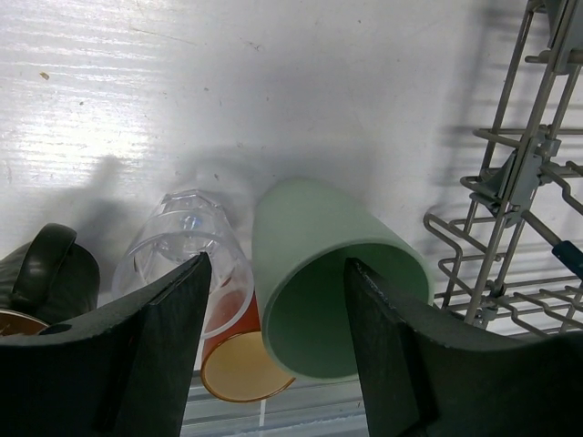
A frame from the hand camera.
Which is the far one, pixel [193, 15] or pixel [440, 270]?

Pixel [440, 270] is farther.

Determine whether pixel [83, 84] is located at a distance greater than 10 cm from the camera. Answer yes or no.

yes

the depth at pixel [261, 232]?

I'd say 18.5 cm.

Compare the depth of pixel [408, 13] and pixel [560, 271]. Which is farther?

Pixel [560, 271], I'd say.

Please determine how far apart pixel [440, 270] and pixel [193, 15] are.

Approximately 25.7 cm.

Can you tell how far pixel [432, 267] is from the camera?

Roughly 29.4 cm.

